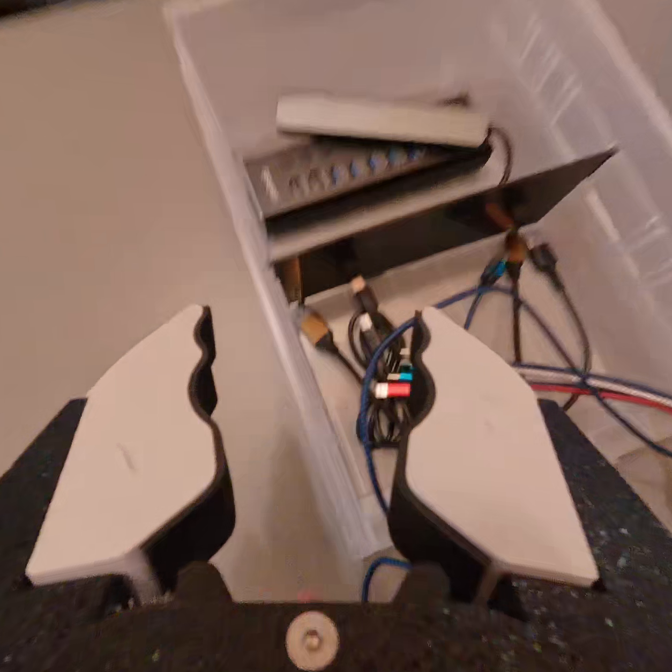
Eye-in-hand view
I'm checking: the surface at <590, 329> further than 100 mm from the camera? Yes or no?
Yes
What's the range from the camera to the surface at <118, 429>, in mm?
That's 79 mm.
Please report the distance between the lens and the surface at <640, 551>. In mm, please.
Close to 64 mm.
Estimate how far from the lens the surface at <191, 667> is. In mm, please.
45 mm or so.
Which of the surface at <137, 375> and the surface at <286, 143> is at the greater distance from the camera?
That's the surface at <286, 143>.
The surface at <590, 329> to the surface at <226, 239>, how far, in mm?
Roughly 256 mm in a straight line.
